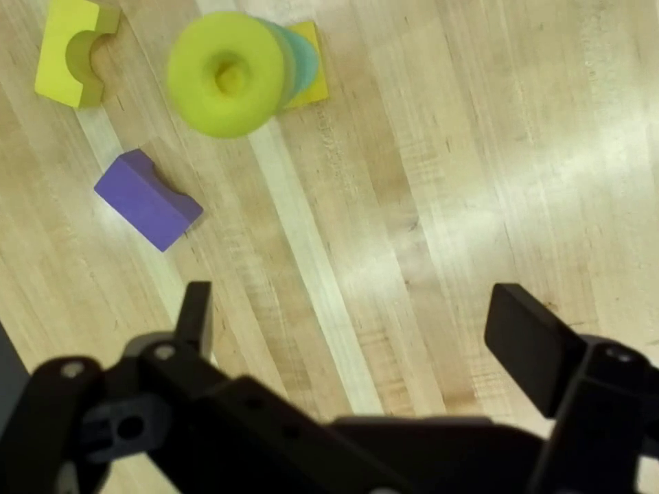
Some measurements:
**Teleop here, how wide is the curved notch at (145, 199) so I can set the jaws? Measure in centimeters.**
about 4.2 centimeters

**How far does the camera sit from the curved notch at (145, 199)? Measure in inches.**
about 15.4 inches

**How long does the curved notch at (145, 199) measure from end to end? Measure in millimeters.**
about 76 millimeters

